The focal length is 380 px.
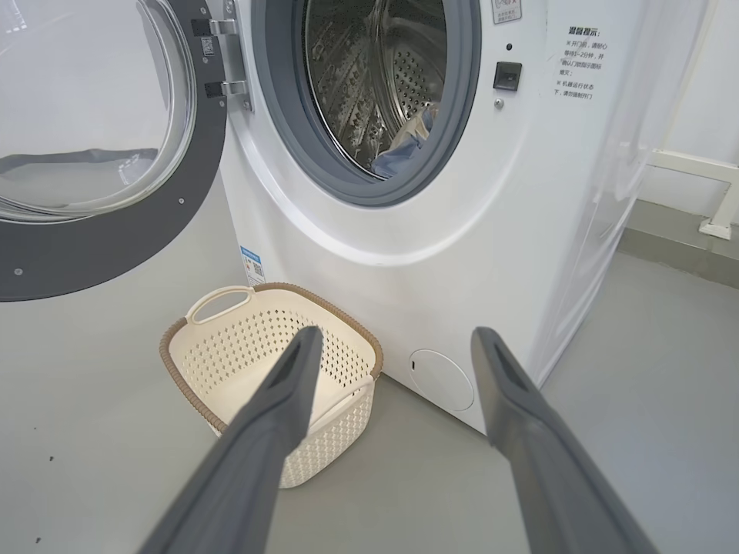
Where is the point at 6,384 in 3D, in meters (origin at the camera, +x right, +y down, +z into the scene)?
(-0.601, 0.178, 0.620)

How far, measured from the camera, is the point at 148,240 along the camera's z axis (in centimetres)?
52.9

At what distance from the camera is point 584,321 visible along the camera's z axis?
72.5 centimetres

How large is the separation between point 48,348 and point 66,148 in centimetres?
46.6

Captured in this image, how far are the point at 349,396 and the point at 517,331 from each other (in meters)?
0.20

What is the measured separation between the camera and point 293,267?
0.63 metres

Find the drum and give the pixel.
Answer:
(385, 68)

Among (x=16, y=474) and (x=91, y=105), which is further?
(x=16, y=474)

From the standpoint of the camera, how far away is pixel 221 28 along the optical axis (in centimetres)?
47.4

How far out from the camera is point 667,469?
47.3 centimetres

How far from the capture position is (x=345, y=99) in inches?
23.51

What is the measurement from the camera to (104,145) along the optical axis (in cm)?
44.1

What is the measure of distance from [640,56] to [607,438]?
0.49m

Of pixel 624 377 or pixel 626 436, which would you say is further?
pixel 624 377

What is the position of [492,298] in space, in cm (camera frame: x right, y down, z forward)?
(12.7, 2.2, 39.1)

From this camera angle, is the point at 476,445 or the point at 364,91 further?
the point at 364,91

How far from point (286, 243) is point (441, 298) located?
282 mm

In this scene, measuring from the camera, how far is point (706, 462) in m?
0.48

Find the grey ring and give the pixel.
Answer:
(385, 191)
